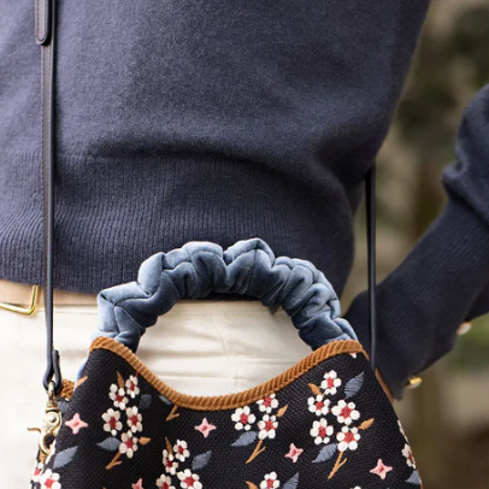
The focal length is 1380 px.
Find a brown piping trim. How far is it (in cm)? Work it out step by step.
Pixel: (228, 398)
Edge pixels: (64, 383), (365, 354)
Apparent size = √((365 - 64)² + (383 - 354)²) = 302 px
Physical size ≈ 18.0 cm
Distance from the camera = focal length · physical size / apparent size = 1380 · 18.0 / 302 = 82.3 cm
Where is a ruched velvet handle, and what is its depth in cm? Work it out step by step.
Pixel: (222, 278)
Edge pixels: (99, 293), (333, 290)
Apparent size = √((333 - 99)² + (293 - 290)²) = 234 px
Physical size ≈ 13.8 cm
Distance from the camera = focal length · physical size / apparent size = 1380 · 13.8 / 234 = 81.4 cm
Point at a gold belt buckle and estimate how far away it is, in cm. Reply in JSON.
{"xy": [4, 302], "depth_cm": 86.5}
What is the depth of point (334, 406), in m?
0.813
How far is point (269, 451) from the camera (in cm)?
81.7
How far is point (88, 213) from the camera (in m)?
0.846
